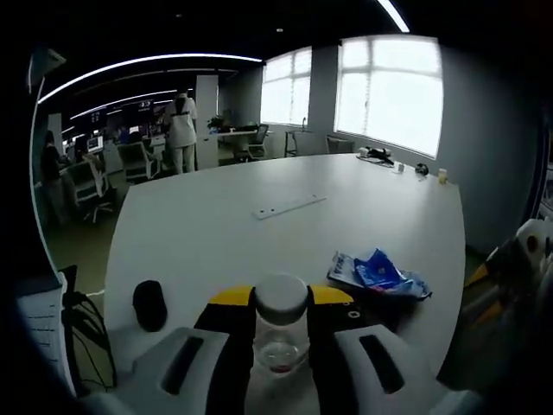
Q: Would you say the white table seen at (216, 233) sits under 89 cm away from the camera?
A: Yes
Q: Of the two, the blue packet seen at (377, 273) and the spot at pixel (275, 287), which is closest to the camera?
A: spot at pixel (275, 287)
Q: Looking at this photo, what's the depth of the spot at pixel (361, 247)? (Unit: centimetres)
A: 41.8
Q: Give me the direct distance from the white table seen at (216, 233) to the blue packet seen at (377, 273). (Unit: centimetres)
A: 38.2
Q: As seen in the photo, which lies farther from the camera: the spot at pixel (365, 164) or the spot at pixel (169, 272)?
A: spot at pixel (365, 164)
